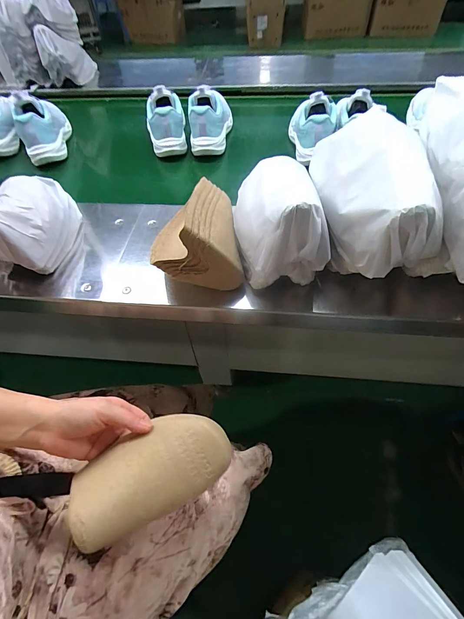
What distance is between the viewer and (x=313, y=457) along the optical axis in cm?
102.2

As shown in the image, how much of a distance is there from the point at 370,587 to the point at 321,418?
0.61 metres

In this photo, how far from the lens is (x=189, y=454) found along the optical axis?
35.8cm

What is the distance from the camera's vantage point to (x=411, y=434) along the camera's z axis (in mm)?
972

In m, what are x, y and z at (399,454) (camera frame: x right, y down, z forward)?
(0.505, 0.438, 0.961)

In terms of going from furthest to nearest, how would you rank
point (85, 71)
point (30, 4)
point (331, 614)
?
point (85, 71) → point (30, 4) → point (331, 614)

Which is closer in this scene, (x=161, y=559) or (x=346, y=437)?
(x=161, y=559)

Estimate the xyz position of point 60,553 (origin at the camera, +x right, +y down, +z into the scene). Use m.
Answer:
(-0.209, 0.297, 0.389)

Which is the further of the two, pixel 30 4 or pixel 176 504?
pixel 30 4

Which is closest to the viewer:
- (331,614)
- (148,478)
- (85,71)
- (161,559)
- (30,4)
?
(148,478)

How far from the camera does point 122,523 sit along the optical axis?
0.31 m

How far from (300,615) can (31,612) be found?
34.6 cm

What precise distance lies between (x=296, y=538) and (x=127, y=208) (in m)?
0.99

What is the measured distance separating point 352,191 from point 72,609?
1.870 ft

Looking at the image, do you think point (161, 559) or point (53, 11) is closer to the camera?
point (161, 559)

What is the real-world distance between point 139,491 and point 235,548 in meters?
0.80

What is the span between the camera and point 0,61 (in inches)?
38.84

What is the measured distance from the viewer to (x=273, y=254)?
1.219 feet

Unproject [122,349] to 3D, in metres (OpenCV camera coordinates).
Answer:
(-0.315, 0.115, 0.918)

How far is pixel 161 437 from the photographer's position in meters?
0.37

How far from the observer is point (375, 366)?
0.84m

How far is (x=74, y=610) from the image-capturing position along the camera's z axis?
1.168ft

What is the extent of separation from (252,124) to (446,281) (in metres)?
0.65
